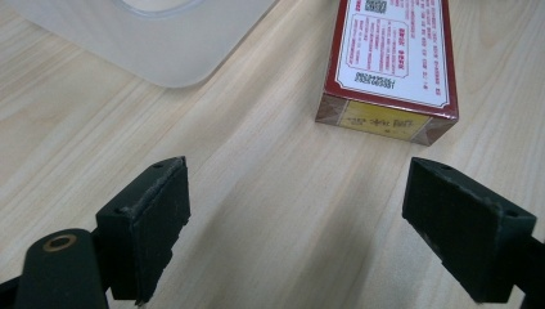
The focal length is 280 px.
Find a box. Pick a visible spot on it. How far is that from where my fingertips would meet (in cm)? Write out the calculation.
Where the fingertips would meet: at (297, 170), depth ≈ 11.2 cm
Box: at (388, 97), depth ≈ 11.9 cm
Forward = object depth - fingertip depth = 11.9 - 11.2 = 0.7 cm
Right of the fingertips ≈ 4.0 cm
Down from the fingertips ≈ -3.1 cm
Total distance = √(forward² + right² + down²) = √(0.7² + 4.0² + (-3.1)²) = 5.1 cm
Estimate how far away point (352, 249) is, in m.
0.114
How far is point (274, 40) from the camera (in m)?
0.167
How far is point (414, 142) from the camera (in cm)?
13.7
